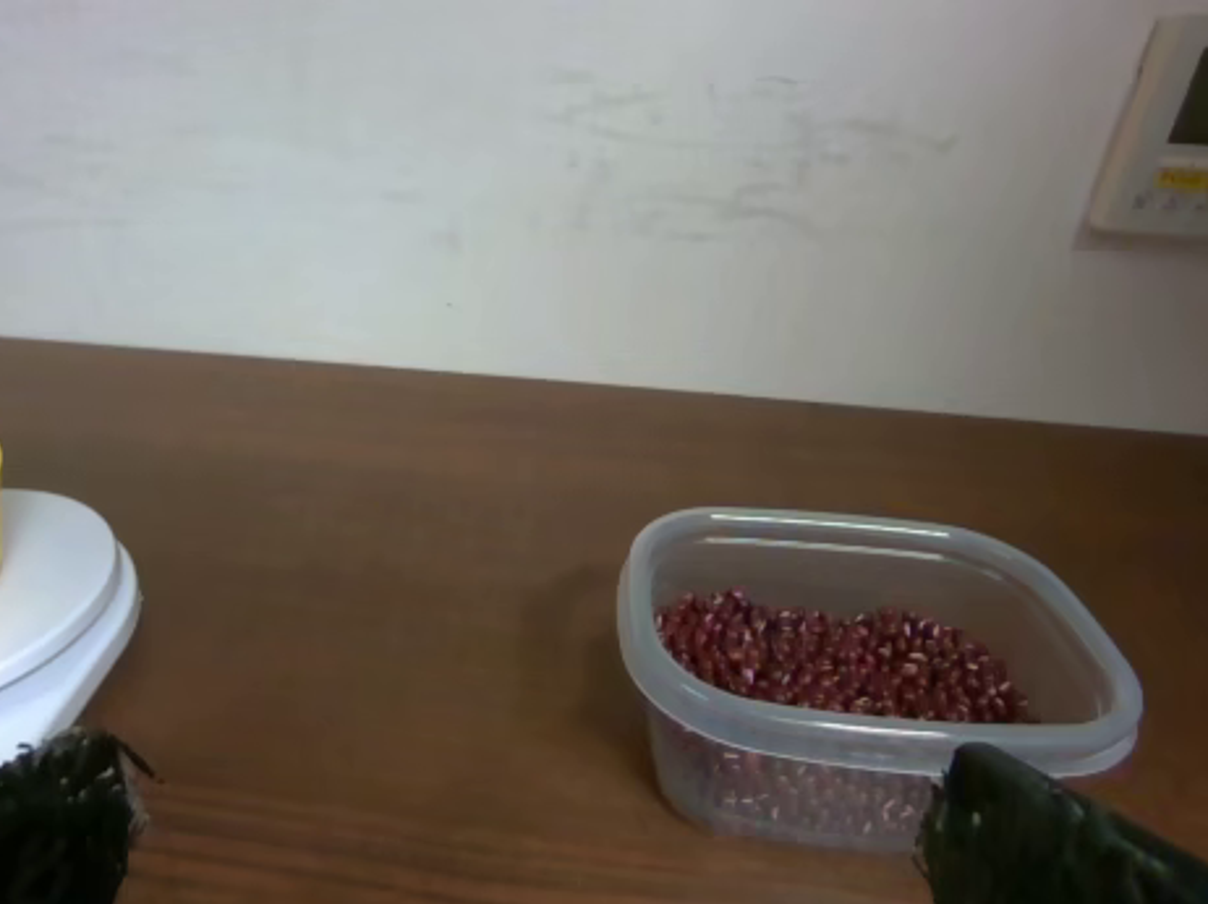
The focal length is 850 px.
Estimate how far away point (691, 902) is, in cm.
27.0
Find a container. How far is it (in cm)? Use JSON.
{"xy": [783, 772], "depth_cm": 26.2}
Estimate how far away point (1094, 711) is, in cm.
26.4
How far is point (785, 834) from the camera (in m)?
0.285
